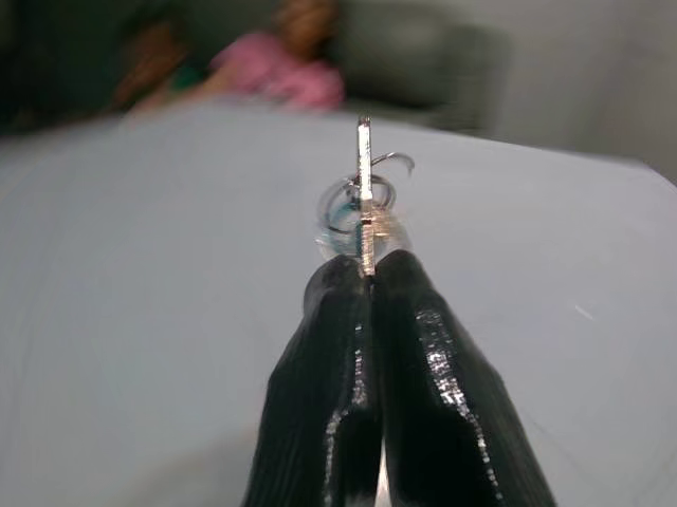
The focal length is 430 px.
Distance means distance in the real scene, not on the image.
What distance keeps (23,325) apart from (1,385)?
0.040 meters

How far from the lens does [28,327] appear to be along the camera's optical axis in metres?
0.210

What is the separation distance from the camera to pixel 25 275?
24.8cm

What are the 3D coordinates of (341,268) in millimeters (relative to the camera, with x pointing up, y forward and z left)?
(-4, 89, -1)

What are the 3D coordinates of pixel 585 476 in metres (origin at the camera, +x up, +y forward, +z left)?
(-0.088, 0.163, -0.095)

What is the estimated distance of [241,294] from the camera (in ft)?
0.822

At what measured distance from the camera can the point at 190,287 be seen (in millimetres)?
251

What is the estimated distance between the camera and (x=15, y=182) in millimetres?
357

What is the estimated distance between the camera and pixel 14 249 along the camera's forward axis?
0.883ft

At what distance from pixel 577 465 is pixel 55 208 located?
365 mm

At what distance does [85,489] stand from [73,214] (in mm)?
232

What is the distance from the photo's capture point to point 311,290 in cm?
9.1

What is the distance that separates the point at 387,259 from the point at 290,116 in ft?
2.715

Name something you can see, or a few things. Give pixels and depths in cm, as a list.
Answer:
- keys [363,200]: 11.9 cm

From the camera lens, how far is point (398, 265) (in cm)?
8.7
